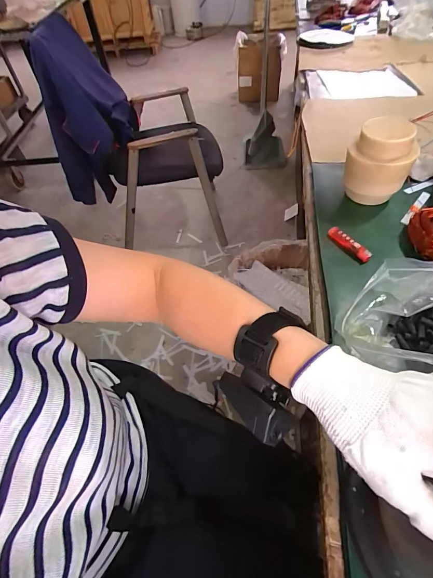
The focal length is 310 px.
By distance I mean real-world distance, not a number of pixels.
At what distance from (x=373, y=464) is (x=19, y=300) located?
0.25 m

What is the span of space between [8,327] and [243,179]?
6.829 ft

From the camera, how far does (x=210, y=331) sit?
0.27m

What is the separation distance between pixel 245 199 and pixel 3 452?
1.92 meters

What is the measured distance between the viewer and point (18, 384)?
21.2 cm

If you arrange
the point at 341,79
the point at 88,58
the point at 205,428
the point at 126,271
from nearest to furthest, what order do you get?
the point at 126,271
the point at 205,428
the point at 341,79
the point at 88,58

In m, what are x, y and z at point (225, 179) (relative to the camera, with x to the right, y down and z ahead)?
(0.064, -0.778, 2.180)

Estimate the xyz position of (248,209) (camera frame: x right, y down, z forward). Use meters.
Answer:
(0.199, -0.497, 1.917)

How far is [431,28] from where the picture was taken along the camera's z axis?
52.99 inches

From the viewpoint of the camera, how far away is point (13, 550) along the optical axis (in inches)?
7.99

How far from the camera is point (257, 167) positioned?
2244 millimetres

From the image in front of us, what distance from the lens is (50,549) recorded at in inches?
8.57

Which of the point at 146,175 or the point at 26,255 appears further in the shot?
the point at 146,175

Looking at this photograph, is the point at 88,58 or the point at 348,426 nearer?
the point at 348,426

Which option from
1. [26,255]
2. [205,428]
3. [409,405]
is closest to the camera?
[409,405]

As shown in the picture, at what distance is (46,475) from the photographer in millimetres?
228

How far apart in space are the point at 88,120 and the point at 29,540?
1.28 metres

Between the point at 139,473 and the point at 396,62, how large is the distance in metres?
1.52

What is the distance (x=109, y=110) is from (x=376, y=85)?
1.05 metres

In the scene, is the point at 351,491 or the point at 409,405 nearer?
the point at 409,405

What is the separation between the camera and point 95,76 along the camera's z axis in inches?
53.47

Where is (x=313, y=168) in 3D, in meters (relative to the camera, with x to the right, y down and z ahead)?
(0.229, -0.285, 0.729)

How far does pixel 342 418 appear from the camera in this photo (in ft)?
0.61
